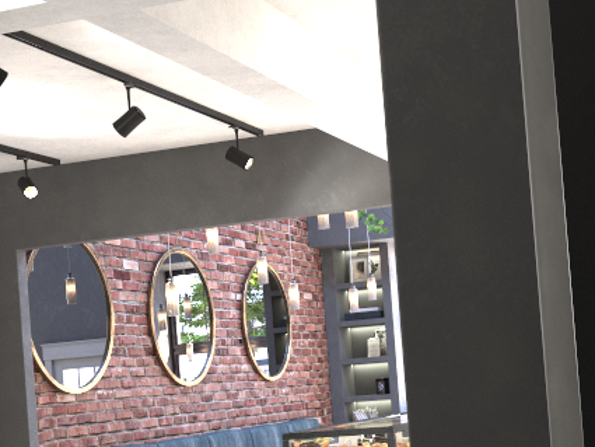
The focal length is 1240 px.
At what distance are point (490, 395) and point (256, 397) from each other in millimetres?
11103

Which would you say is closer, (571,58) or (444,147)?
(571,58)

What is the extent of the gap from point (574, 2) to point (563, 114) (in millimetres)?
89

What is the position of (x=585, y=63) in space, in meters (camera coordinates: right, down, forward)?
(0.23, -0.13, 0.99)

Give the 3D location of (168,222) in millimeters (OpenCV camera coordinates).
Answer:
(-782, -2, 7710)

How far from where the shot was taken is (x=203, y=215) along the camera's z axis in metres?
7.62

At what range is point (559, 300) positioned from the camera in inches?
38.9

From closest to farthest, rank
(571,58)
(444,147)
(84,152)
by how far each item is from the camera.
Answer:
(571,58) → (444,147) → (84,152)

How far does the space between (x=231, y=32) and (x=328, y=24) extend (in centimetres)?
80

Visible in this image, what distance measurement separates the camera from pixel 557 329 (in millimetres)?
984

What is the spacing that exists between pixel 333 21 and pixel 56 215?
3.29 m

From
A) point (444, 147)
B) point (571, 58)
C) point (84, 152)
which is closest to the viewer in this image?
point (571, 58)

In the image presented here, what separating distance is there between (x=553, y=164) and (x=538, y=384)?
0.18 meters

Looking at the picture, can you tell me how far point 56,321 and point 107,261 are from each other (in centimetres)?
92

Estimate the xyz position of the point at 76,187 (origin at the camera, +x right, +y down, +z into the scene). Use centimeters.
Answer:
(-138, -22, 797)

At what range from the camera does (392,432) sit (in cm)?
518

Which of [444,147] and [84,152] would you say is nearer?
[444,147]

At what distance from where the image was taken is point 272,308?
1255 centimetres

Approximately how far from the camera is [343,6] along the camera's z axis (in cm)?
508

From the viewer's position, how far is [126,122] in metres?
5.89

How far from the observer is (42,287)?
8.81 meters

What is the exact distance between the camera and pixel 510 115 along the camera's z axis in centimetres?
104
